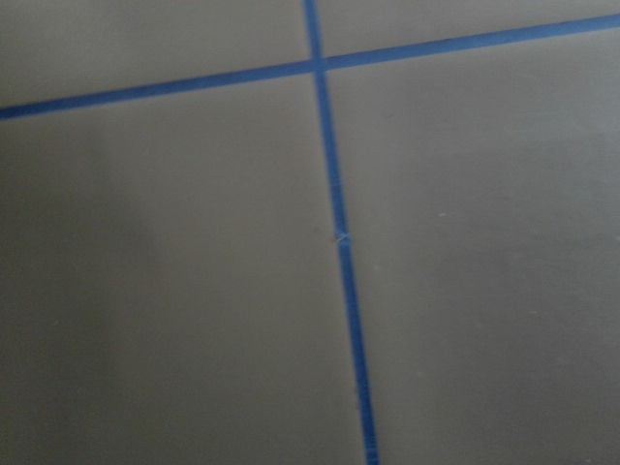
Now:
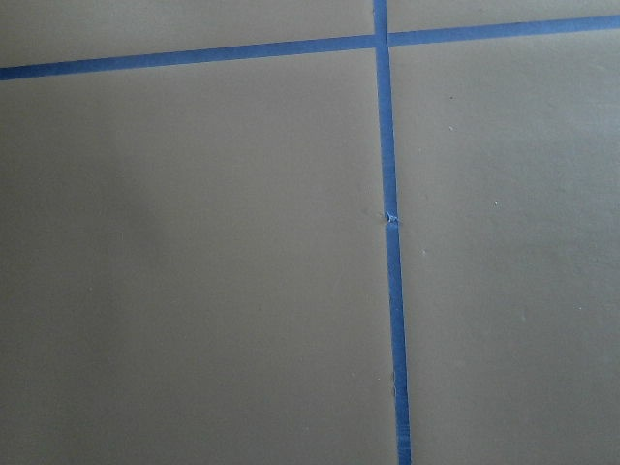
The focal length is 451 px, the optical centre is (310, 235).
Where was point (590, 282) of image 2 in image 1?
[539, 285]
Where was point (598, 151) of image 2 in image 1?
[536, 157]
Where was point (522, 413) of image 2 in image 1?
[484, 418]
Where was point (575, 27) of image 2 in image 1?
[505, 39]
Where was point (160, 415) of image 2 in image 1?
[131, 446]
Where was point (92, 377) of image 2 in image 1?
[62, 413]
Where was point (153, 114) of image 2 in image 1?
[103, 152]
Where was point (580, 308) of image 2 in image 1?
[532, 311]
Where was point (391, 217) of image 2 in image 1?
[343, 235]
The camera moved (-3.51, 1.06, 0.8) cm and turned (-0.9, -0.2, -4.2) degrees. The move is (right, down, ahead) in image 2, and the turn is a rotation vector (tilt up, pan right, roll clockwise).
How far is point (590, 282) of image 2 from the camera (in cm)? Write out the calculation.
Same point in image 1: (539, 285)
Lens distortion: small
Corrected for the turn = (539, 285) rotated by (0.9, 0.2, 4.2) degrees = (537, 295)
Shift in x = 537 - 590 = -53 px
Pixels from centre = 537 - 310 = 227 px
Depth = (focal length * move right - pixels from centre * move ahead) / shift = (451 * (-3.51) - 227 * 0.8) / (-53) = (-1583.01 - 181.6) / (-53) = -1764.61 / (-53) = 33.3 cm
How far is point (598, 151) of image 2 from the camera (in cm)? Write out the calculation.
Same point in image 1: (536, 157)
Lens distortion: small
Corrected for the turn = (536, 157) rotated by (0.9, 0.2, 4.2) degrees = (544, 166)
Shift in x = 544 - 598 = -54 px
Pixels from centre = 544 - 310 = 234 px
Depth = (focal length * move right - pixels from centre * move ahead) / shift = (451 * (-3.51) - 234 * 0.8) / (-54) = (-1583.01 - 187.2) / (-54) = -1770.21 / (-54) = 32.8 cm
